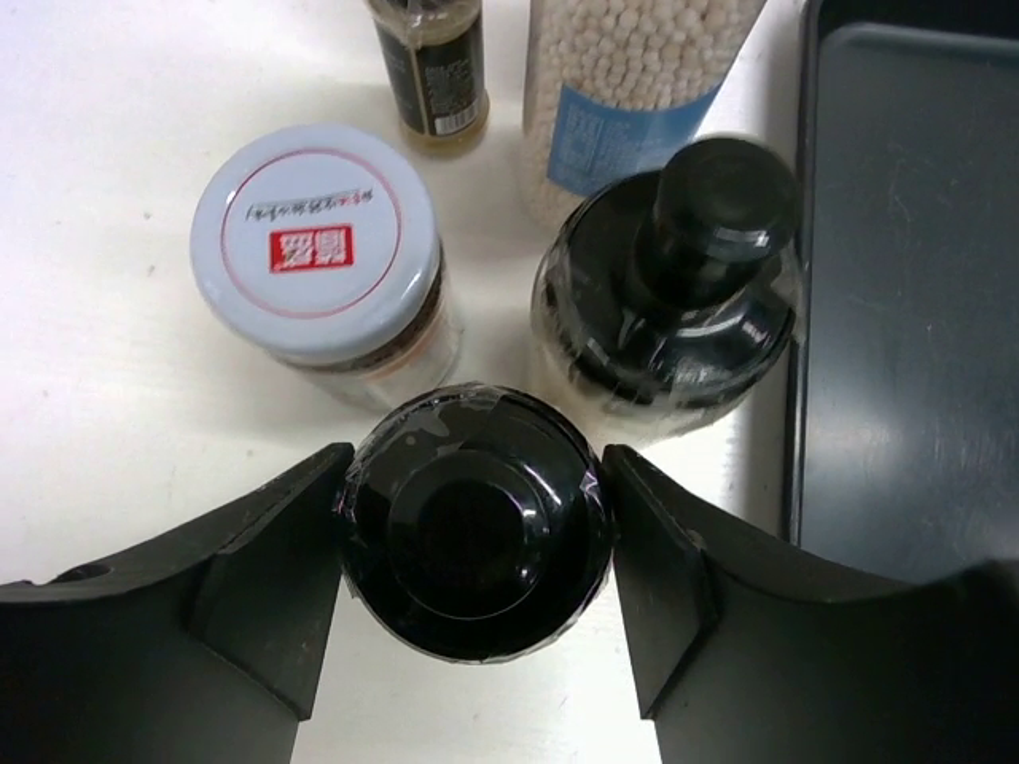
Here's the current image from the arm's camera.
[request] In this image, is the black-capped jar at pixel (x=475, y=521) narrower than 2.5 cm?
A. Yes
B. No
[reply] B
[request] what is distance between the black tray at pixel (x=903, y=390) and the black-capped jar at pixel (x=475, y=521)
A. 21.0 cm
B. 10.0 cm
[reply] A
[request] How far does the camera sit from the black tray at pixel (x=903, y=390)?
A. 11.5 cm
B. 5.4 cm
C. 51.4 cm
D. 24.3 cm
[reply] D
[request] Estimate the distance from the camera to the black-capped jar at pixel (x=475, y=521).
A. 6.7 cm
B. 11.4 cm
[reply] B
